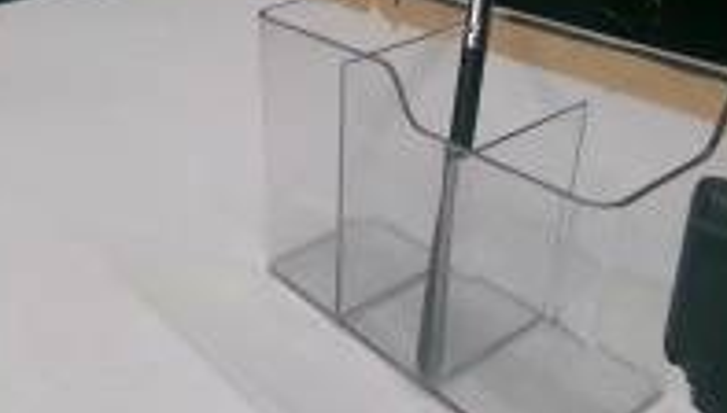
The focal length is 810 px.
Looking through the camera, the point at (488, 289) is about 22 cm away.
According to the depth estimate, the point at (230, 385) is 26 cm from the camera.
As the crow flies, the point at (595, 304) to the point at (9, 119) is 33 cm.
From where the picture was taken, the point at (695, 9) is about 198 cm away.
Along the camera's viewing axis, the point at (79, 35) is 53 cm out.
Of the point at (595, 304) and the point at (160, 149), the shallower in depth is the point at (595, 304).
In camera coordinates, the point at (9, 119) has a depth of 41 cm.
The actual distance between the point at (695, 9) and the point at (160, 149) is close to 185 cm.
